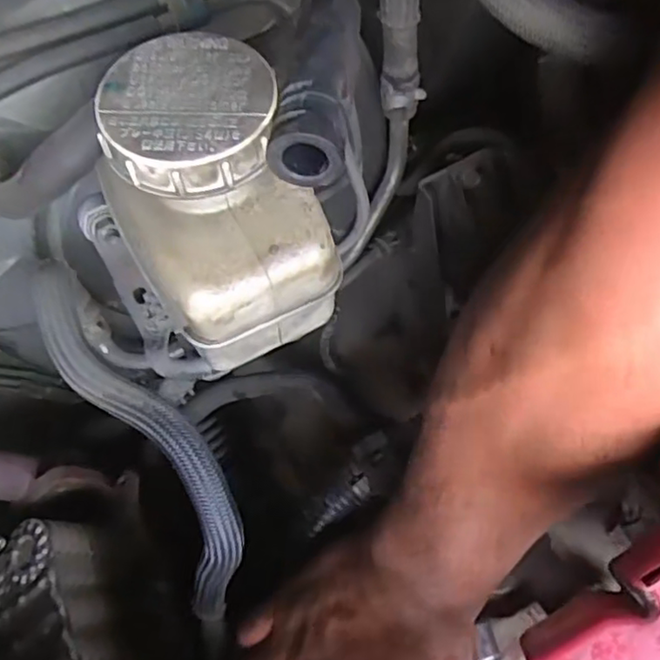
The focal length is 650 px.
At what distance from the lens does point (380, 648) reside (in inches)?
12.17

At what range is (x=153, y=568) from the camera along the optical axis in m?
0.43

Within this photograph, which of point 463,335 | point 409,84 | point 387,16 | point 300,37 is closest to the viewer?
point 300,37

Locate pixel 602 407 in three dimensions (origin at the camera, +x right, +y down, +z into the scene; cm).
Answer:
(8.8, 2.5, 21.0)

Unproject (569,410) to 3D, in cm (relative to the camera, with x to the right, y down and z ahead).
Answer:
(8.0, 2.7, 21.6)

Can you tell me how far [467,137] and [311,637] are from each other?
0.27 m

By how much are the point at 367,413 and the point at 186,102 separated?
263 millimetres

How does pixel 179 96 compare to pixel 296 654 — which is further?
pixel 296 654

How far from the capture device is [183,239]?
20.9cm

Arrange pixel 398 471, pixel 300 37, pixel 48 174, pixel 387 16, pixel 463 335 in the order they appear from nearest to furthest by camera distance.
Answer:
pixel 300 37, pixel 48 174, pixel 463 335, pixel 387 16, pixel 398 471

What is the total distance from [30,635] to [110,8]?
0.36 metres

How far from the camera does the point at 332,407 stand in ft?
1.35

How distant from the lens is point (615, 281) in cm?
18.2

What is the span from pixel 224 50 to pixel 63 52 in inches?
3.28

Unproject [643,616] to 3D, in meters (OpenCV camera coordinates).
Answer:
(0.090, 0.082, 0.185)

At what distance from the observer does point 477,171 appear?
34.0 centimetres

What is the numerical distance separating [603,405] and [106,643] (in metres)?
0.33

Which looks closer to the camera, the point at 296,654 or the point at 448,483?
the point at 448,483

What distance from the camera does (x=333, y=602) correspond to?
32.8 centimetres

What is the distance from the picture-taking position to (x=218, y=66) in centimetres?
19.7

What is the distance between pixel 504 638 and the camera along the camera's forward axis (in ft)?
1.22

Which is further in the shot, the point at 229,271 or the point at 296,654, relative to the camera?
the point at 296,654

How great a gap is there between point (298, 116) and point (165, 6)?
0.16 metres
